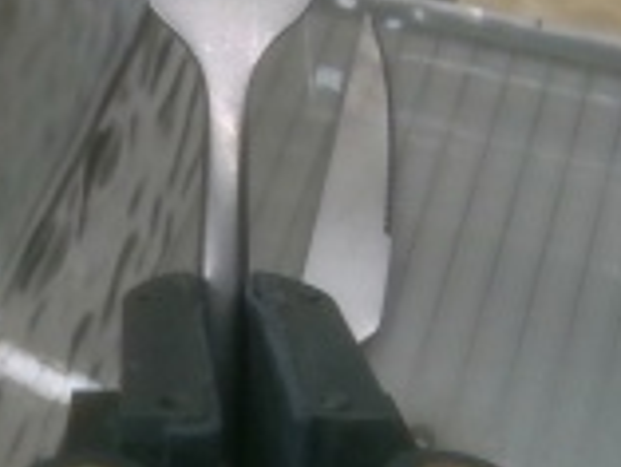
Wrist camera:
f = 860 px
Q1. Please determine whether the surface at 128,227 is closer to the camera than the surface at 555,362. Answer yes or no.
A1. Yes

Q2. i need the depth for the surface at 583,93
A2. That's 25 cm.

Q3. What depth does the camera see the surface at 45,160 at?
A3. I'd say 22 cm.

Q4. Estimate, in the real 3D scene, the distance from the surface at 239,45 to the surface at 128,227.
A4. Around 8 cm, point to point.

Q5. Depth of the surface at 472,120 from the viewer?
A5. It's roughly 25 cm from the lens.

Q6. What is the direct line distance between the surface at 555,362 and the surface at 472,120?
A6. Close to 7 cm.

